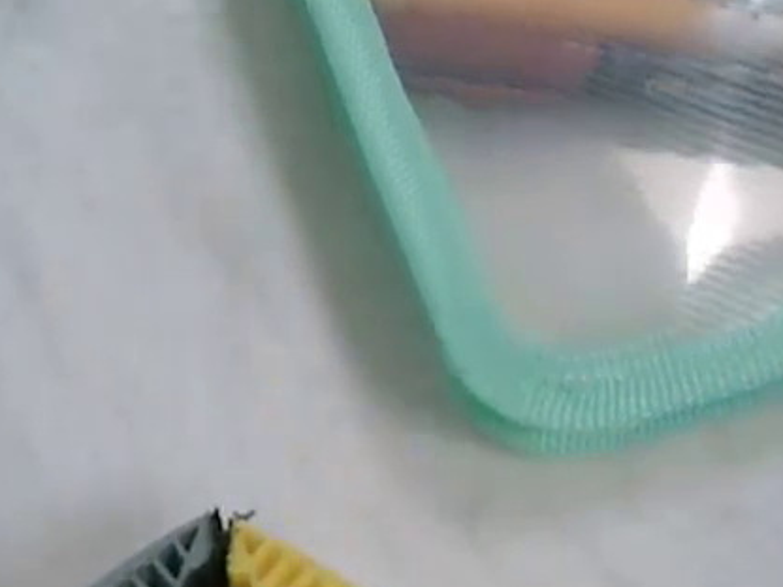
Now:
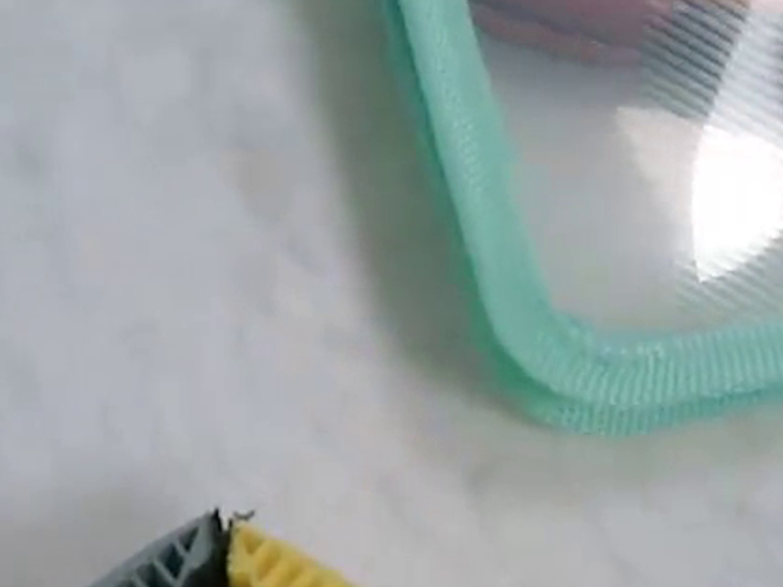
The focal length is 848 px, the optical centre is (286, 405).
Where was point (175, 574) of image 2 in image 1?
on the gripper
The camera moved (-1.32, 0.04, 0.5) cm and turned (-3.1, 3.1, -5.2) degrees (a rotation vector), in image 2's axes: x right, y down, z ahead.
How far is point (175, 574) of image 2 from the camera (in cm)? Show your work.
In image 1: it moves with the camera, so can't triangulate
Depth ≈ 12.2 cm
